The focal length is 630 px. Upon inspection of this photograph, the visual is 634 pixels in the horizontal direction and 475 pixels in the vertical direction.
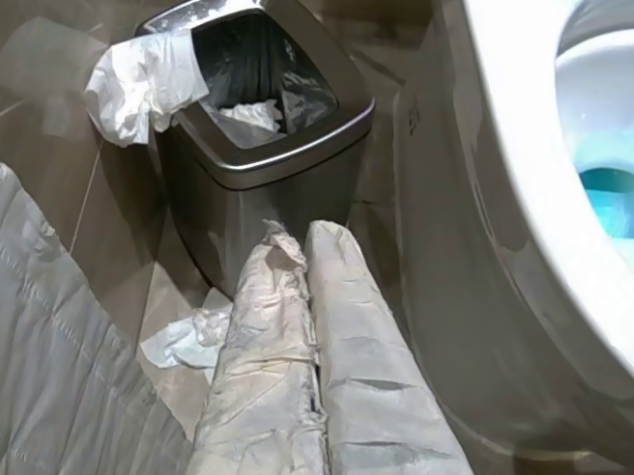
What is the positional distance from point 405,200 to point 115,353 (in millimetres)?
622

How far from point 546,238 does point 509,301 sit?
80 millimetres

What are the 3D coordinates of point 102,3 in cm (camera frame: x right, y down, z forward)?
(-19.1, -20.8, 56.0)

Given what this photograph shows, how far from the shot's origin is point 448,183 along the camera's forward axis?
0.708 metres

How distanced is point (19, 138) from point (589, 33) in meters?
0.441

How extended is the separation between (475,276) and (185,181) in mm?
311

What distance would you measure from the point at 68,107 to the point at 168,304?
1.197ft

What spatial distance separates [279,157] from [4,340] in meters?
0.388

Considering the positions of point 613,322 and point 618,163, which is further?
point 618,163

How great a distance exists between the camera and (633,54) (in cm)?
57.3

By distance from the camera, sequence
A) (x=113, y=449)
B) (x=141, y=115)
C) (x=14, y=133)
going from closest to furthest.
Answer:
(x=113, y=449) → (x=14, y=133) → (x=141, y=115)

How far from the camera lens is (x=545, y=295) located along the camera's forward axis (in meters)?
0.399

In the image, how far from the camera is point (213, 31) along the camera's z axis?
2.169 ft

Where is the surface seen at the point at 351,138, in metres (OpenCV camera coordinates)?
(0.029, -0.090, 0.601)

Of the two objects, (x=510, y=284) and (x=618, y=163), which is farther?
(x=618, y=163)

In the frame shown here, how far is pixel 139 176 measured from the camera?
732 mm

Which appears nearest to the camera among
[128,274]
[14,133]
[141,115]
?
[14,133]

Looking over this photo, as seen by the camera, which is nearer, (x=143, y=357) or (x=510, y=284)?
(x=510, y=284)

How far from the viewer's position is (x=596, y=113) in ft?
1.949

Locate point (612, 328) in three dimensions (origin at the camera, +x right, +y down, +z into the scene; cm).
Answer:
(16.0, 5.1, 36.6)

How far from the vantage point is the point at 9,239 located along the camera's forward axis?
0.197 m

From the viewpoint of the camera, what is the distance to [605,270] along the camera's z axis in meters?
0.385

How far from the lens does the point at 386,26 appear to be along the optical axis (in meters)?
1.149
